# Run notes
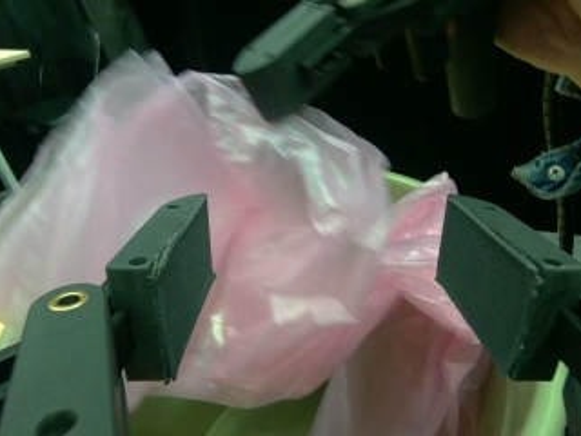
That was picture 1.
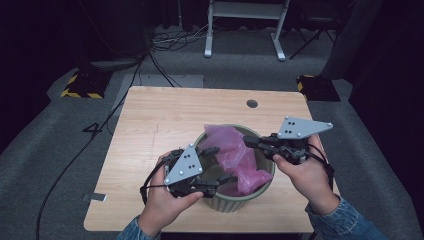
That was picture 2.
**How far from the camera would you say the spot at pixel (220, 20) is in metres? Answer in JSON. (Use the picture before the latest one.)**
{"value_m": 1.22}

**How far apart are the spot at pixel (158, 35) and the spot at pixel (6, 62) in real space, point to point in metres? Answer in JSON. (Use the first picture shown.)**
{"value_m": 0.62}

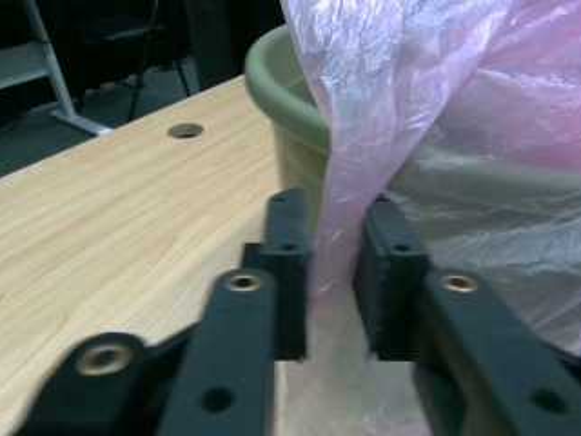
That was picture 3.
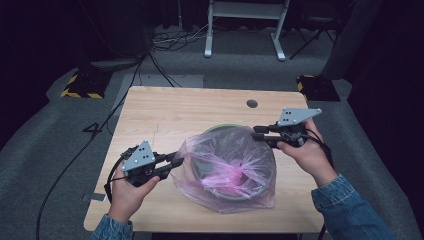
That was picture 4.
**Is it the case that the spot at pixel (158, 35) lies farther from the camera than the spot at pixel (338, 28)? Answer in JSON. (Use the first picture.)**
{"value": true}

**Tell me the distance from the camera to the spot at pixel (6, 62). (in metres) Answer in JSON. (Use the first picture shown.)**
{"value_m": 1.47}

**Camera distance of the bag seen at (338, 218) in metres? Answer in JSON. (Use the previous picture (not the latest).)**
{"value_m": 0.10}

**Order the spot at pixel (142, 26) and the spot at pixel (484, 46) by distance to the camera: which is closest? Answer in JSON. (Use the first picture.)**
{"value": "spot at pixel (484, 46)"}

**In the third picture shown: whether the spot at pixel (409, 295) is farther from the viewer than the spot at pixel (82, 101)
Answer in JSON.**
{"value": false}

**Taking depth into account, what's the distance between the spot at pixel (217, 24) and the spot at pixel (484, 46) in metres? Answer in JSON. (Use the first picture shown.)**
{"value_m": 1.21}

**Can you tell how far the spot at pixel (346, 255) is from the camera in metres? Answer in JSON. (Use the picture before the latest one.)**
{"value_m": 0.10}

